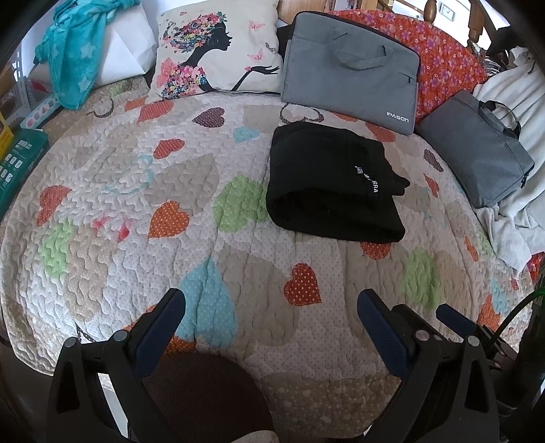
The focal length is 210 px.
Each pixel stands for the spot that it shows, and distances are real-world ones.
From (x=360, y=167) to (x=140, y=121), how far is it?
1.519 ft

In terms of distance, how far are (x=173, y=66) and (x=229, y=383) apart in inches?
24.55

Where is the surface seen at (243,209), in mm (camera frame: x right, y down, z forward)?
(-36, -25, 262)

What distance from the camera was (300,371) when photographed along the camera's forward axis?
17.8 centimetres

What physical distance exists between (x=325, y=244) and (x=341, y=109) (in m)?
0.388

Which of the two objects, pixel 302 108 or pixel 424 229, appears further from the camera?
pixel 302 108

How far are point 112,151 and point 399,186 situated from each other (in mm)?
503

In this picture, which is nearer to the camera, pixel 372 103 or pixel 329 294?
pixel 329 294

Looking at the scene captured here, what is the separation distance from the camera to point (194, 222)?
24.6 centimetres

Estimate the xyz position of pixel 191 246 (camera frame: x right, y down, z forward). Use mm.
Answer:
(-91, 20, 227)

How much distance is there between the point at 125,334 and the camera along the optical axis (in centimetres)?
6.2

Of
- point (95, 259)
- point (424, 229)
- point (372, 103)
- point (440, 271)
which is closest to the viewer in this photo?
point (95, 259)

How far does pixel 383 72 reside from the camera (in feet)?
1.231

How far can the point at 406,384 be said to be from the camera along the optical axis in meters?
0.041

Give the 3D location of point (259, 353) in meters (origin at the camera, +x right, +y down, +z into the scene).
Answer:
(-0.012, 0.125, 0.185)

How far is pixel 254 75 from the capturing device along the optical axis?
0.405m

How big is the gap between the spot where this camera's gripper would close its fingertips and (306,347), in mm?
107

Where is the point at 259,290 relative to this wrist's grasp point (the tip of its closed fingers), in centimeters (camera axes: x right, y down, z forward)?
(-1.2, 2.8, 7.8)

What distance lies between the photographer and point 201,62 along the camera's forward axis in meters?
0.366

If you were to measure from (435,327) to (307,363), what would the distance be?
0.582 ft

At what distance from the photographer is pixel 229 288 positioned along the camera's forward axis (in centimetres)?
20.9

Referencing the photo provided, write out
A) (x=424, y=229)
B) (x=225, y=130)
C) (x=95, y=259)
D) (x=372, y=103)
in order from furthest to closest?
(x=372, y=103)
(x=225, y=130)
(x=424, y=229)
(x=95, y=259)

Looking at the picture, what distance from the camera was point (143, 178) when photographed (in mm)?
279

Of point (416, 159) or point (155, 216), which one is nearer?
point (155, 216)

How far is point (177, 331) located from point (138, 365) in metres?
0.151

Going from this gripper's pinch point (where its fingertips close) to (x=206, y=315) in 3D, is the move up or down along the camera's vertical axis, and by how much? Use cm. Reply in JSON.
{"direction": "down", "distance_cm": 5.4}

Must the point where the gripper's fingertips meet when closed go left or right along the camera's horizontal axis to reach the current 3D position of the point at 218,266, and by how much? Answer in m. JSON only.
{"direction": "left", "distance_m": 0.058}
